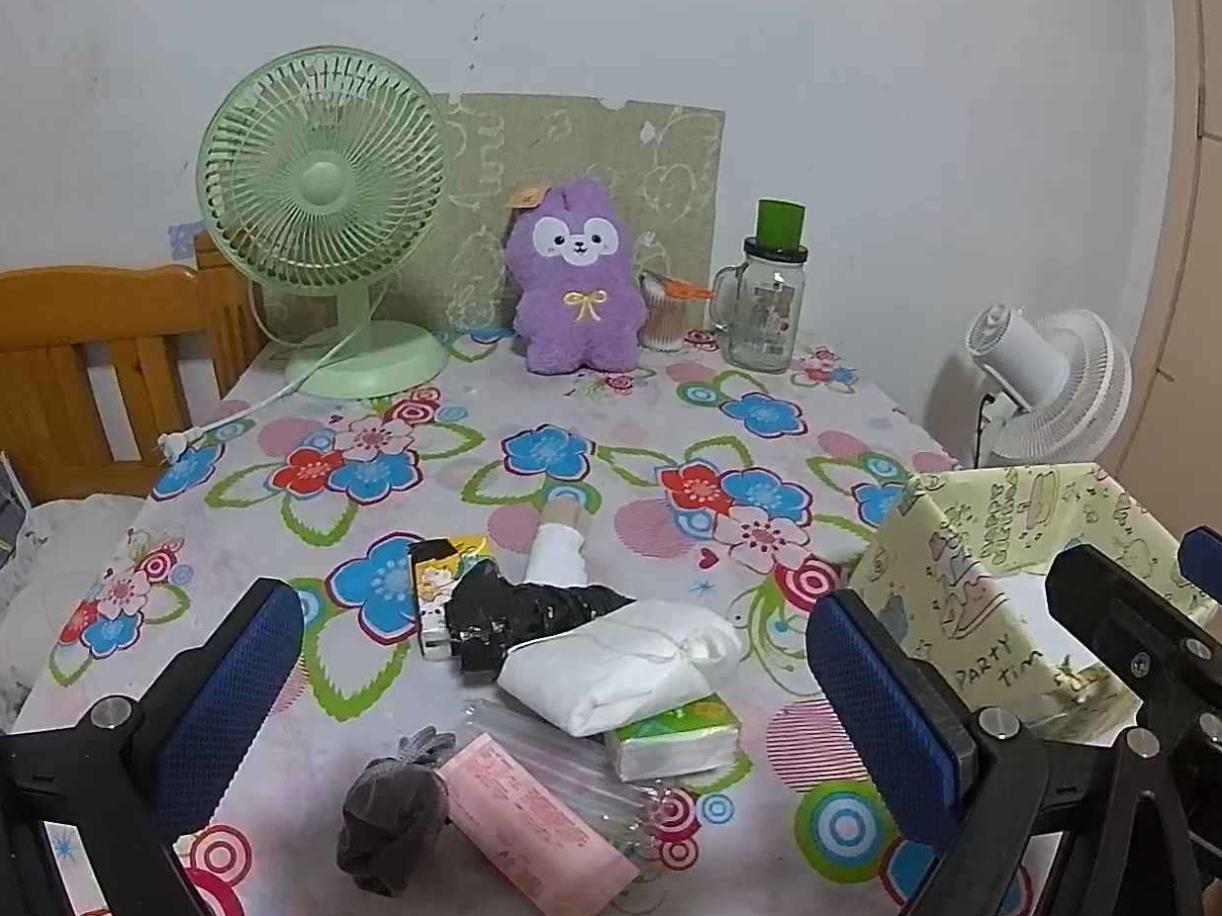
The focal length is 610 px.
1. From the grey rolled cloth at pixel [387, 811], how far is the purple plush toy at pixel [573, 287] in millimeters? Leave out the unit.
517
2. Can you tell how far the small cup is from the camera in millimeters? Leave out the unit.
675
3. I'd like the distance from the camera to the green desk fan. I need it in millimeters. Leave out the unit.
444
4. Measure the width of the purple plush toy from the image. I need it in millimeters. Leave out the unit.
128
5. Please tell me the depth of the green lid as seen from the camera. I need it in millimeters. Leave out the unit.
591
6. Please give distance of the green tissue pack at pixel [680, 744] from the small cup at pixel [663, 313]. I need it in millimeters. Leave out the unit.
526
7. Can you see whether the purple plush toy or the pink packet is farther from the camera?
purple plush toy
8. In this image, which is closer: the grey rolled cloth or the green tissue pack?
grey rolled cloth
